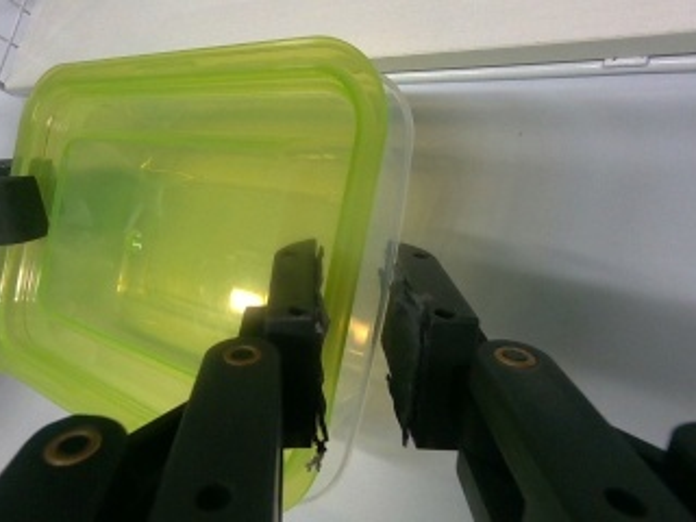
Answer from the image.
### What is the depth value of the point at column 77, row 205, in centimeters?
~17.1 centimeters

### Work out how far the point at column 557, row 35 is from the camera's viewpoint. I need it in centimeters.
~13.6 centimeters

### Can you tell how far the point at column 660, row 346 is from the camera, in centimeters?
~12.0 centimeters

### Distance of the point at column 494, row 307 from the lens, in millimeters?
~138 millimeters

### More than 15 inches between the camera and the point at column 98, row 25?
no

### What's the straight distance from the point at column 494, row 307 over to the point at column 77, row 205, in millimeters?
~152 millimeters

